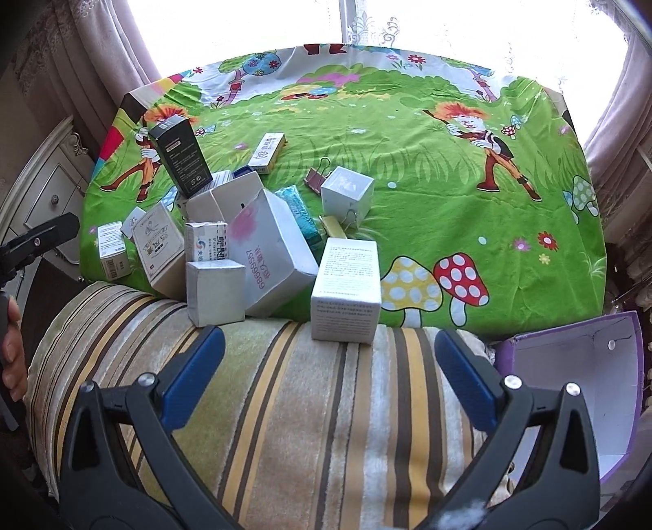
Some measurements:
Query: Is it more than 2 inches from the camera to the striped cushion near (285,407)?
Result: yes
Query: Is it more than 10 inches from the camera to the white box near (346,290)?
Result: no
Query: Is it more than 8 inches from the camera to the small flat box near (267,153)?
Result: yes
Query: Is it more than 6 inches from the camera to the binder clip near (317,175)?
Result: yes
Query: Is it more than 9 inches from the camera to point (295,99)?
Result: yes
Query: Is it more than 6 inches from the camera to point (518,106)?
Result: yes
